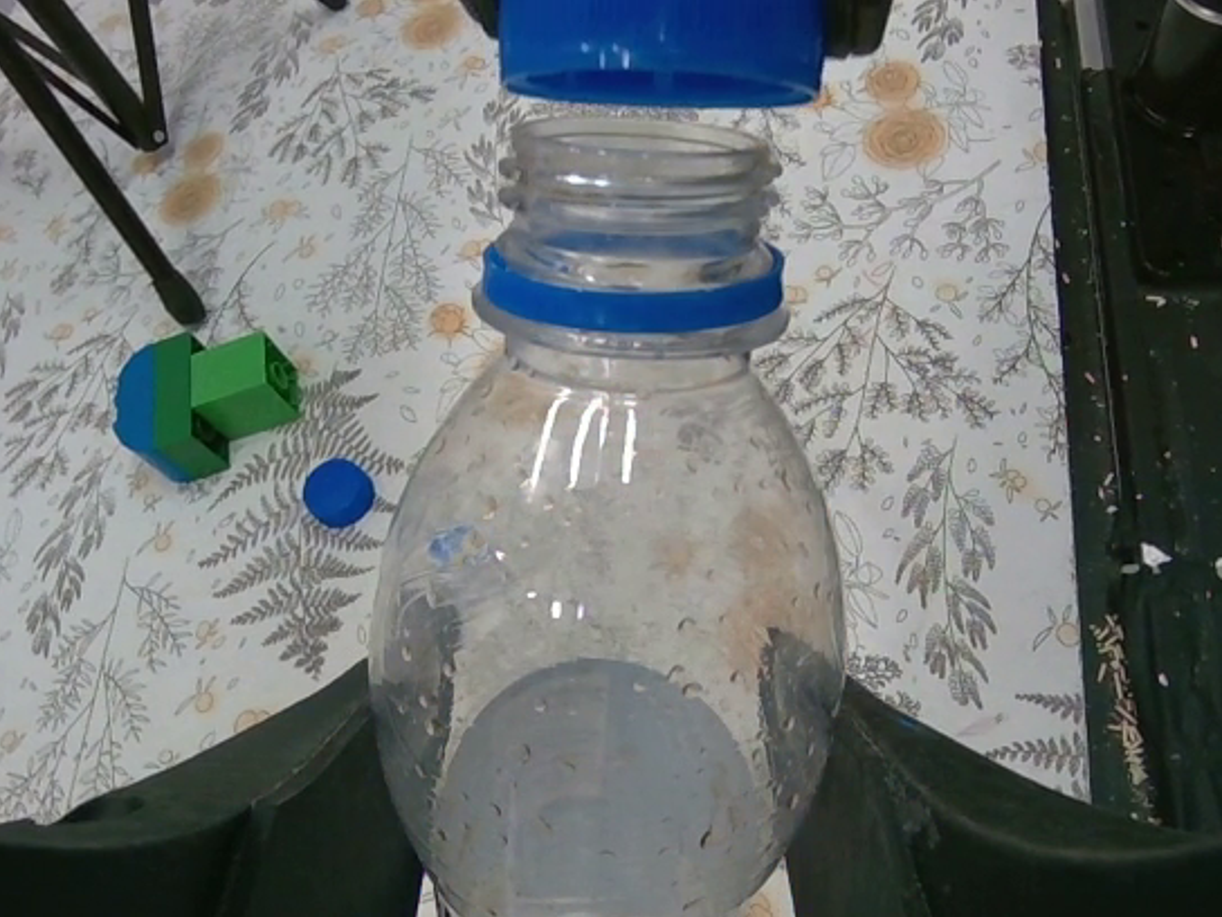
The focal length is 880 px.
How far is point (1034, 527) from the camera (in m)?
0.336
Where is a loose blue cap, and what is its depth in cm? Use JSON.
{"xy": [338, 491], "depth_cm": 39.5}
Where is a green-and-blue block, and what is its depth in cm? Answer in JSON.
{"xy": [207, 401], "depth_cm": 40.6}
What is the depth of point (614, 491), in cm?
8.4
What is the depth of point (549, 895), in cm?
9.5
